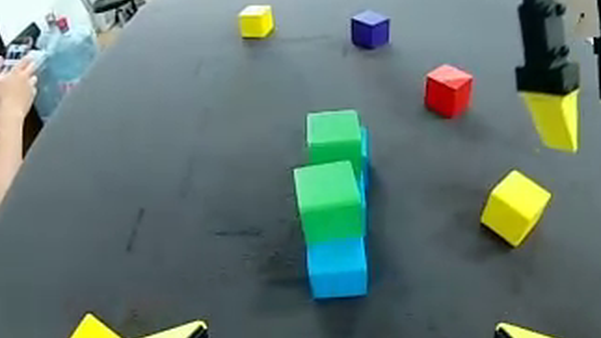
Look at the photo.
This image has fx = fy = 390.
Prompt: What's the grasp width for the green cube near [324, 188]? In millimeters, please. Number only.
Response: 32

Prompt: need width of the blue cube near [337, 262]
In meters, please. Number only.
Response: 0.029

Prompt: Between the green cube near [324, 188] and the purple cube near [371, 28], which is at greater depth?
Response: purple cube

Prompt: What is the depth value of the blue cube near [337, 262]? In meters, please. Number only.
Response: 0.202

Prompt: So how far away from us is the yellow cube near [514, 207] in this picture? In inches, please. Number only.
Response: 8.7

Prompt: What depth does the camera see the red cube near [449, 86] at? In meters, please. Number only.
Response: 0.307

